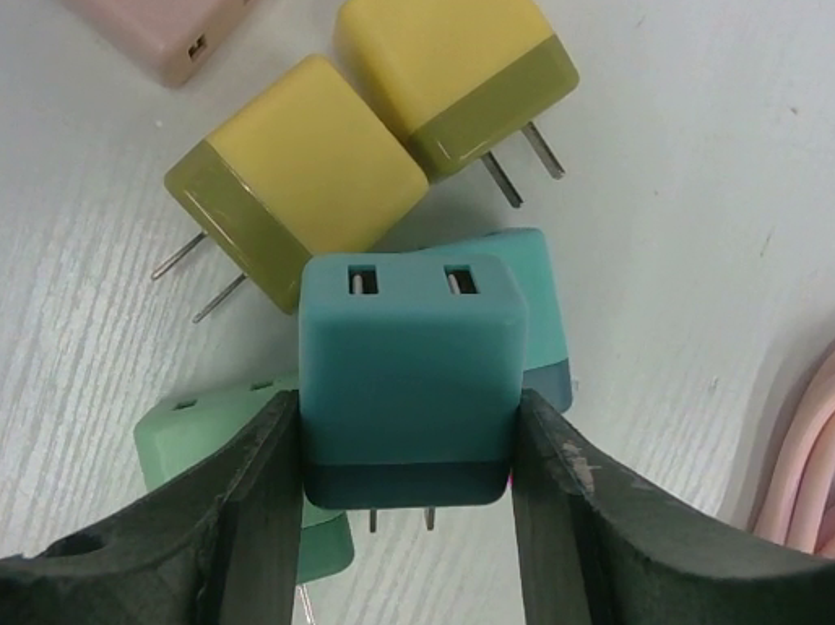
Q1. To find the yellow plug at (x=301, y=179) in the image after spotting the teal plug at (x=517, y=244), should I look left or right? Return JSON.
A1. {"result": "left"}

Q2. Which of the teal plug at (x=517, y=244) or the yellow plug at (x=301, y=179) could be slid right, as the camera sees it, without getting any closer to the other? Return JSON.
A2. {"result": "the teal plug"}

